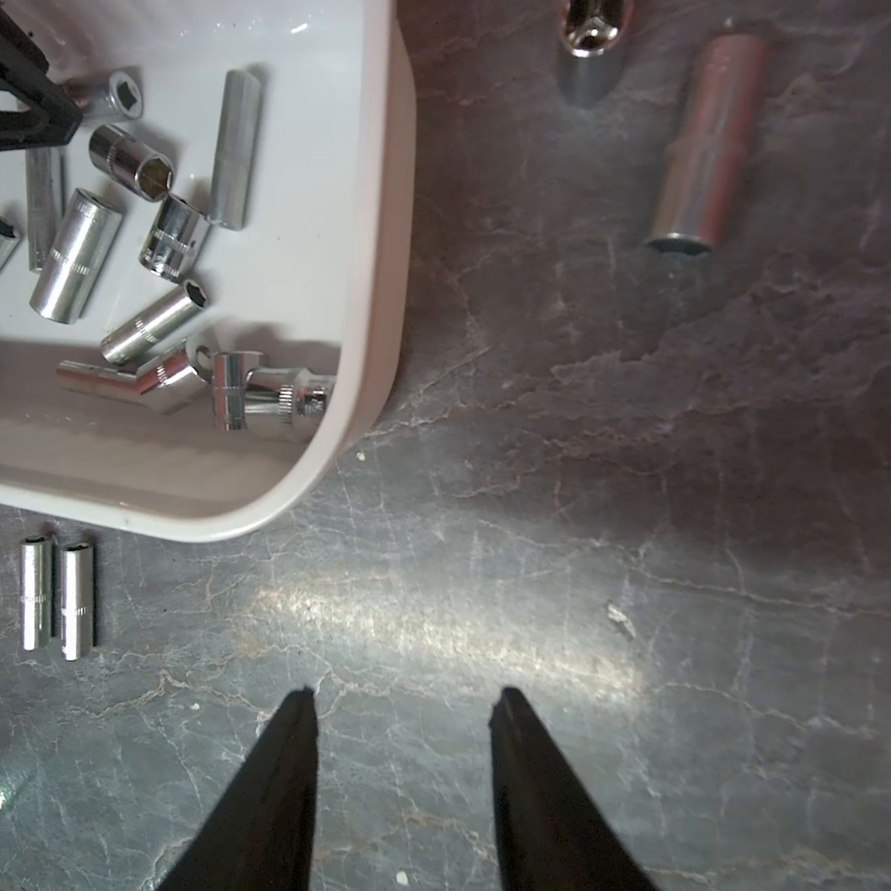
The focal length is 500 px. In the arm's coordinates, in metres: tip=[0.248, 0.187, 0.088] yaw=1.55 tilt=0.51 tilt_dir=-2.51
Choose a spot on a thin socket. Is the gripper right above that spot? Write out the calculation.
Thin socket: at (244, 87)
Spot straight below the gripper: (476, 583)
Gap right in the picture ≈ -0.083 m
Gap up in the picture ≈ 0.161 m
Picture right, in the arm's axes = (cos(yaw), sin(yaw)) = (cos(1.55), sin(1.55)) = (0.021, 1.000)
Picture up, in the arm's axes = (-sin(yaw), cos(yaw)) = (-1.000, 0.021)
Move = gap right × picture right + gap up × picture up = -0.083 × (0.021, 1.000) + 0.161 × (-1.000, 0.021) = (-0.163, -0.080) m
Target = tip + move = (0.248, 0.187) + (-0.163, -0.080) = (0.085, 0.107) m
Length of the move = √((-0.163)² + (-0.080)²) = 0.182 m
Lined up (within 0.02 m)? 0.182 ≥ 0.02, so no
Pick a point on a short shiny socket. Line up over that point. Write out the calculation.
Short shiny socket: at (140, 168)
Spot straight below the gripper: (476, 583)
Gap right in the picture ≈ -0.121 m
Gap up in the picture ≈ 0.136 m
Picture right, in the arm's axes = (cos(yaw), sin(yaw)) = (cos(1.55), sin(1.55)) = (0.021, 1.000)
Picture up, in the arm's axes = (-sin(yaw), cos(yaw)) = (-1.000, 0.021)
Move = gap right × picture right + gap up × picture up = -0.121 × (0.021, 1.000) + 0.136 × (-1.000, 0.021) = (-0.139, -0.118) m
Target = tip + move = (0.248, 0.187) + (-0.139, -0.118) = (0.109, 0.069) m
Length of the move = √((-0.139)² + (-0.118)²) = 0.182 m
Lined up before moving (within 0.02 m)? 0.182 ≥ 0.02, so no
